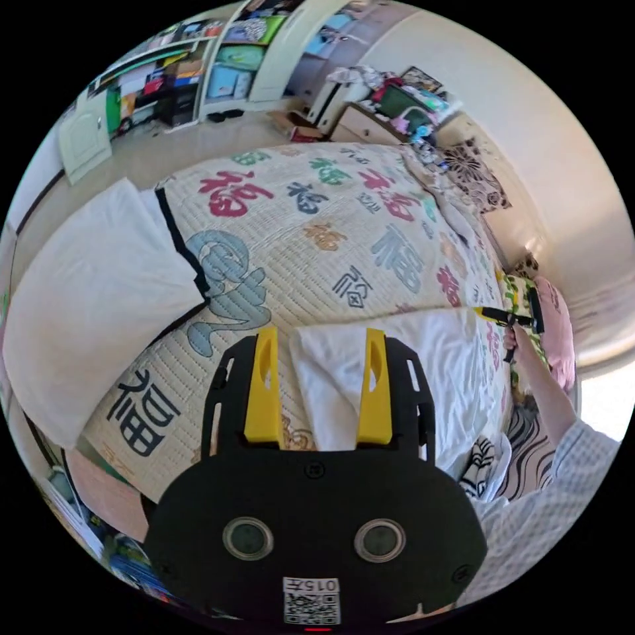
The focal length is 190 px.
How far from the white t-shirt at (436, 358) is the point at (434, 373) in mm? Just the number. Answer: 31
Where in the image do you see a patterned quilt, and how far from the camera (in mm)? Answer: (317, 218), 282 mm
